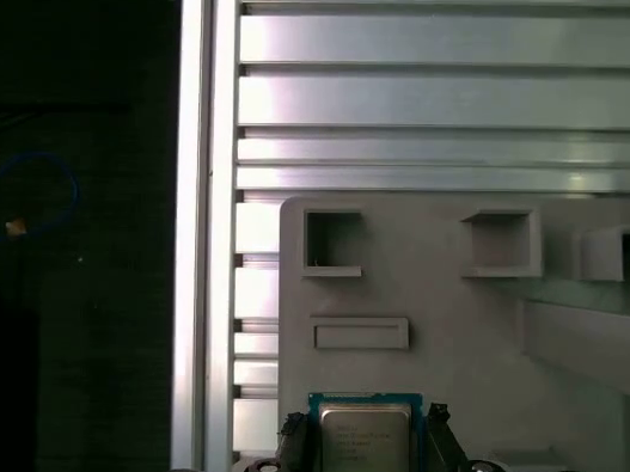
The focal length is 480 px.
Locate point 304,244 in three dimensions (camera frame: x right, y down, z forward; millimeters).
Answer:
(-5, 4, 247)

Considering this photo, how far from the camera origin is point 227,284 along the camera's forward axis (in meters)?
0.29

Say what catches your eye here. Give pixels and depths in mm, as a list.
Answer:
- cpu [364,454]: 148 mm

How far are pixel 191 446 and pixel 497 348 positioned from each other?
7.65 inches

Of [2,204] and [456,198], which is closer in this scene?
[456,198]

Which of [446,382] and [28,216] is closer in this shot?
[446,382]

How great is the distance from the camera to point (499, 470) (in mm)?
107

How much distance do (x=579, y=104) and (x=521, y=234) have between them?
4.10 inches

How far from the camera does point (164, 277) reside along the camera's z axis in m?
1.17

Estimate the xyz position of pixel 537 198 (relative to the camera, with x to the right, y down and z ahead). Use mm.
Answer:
(136, -23, 284)

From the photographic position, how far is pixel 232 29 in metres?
0.30

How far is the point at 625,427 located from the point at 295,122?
27.2cm

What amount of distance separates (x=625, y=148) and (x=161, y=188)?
41.96 inches

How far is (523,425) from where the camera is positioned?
0.27 metres

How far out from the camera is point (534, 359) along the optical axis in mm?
273

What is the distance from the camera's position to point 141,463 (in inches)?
44.75

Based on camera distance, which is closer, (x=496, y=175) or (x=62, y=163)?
(x=496, y=175)

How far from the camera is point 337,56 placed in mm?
300
